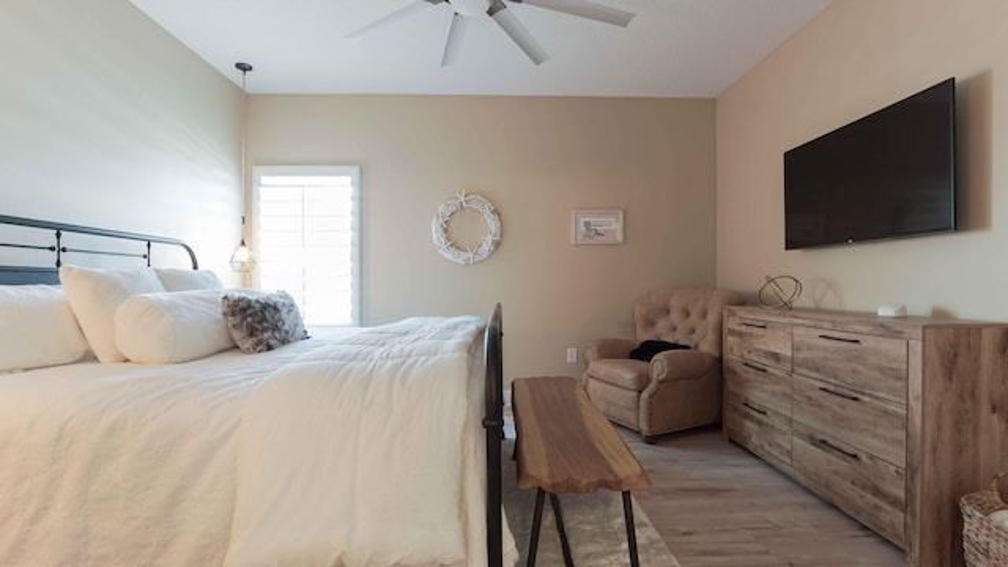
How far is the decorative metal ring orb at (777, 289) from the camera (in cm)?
316.2
